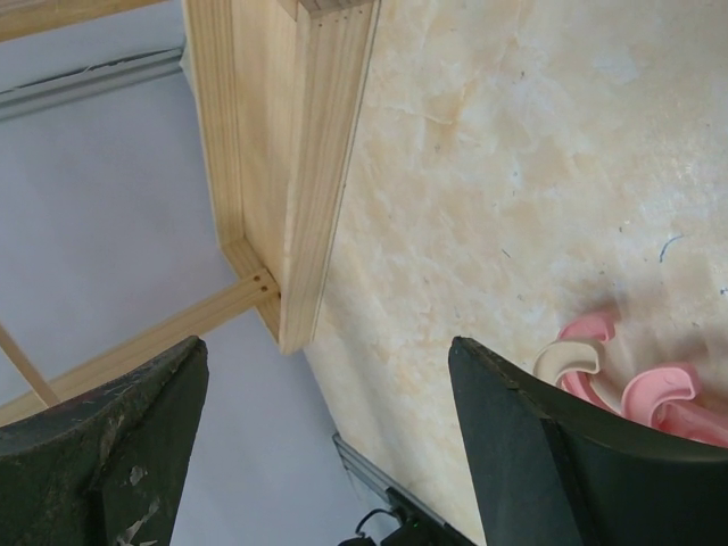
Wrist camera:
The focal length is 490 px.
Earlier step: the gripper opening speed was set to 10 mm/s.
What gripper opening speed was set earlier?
10 mm/s
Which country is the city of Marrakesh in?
Marrakesh is in Morocco.
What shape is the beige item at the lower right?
It is curved, like a hook or the letter C.
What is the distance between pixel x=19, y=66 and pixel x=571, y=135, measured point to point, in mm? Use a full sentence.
The distance from pixel x=19, y=66 to pixel x=571, y=135 is 727 mm.
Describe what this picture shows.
Two dark gripper fingers are above a cream, marbled-looking surface with pink and beige curved items at the lower right and a light wooden frame at the left.
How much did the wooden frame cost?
I can't tell the price of the wooden frame from a photo.
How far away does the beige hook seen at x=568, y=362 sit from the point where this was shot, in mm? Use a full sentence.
Measured from the camera, the beige hook seen at x=568, y=362 is 250 mm away.
